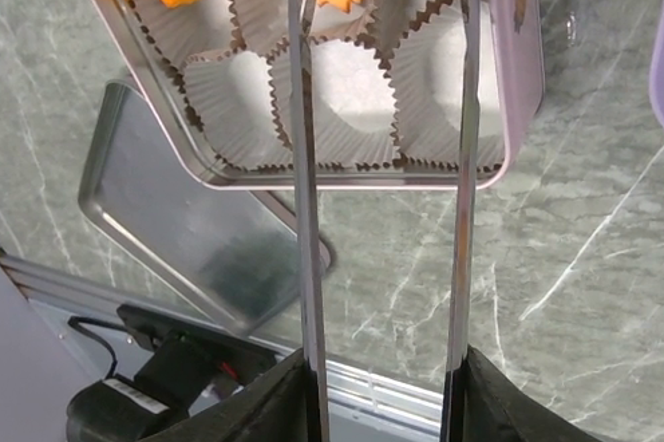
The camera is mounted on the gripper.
> Left or right: where is the tray at (518,48) relative to the jaws?
Right.
> Still short of the tray at (518,48) after the jaws advance 50 mm straight ahead? Return a boolean.
True
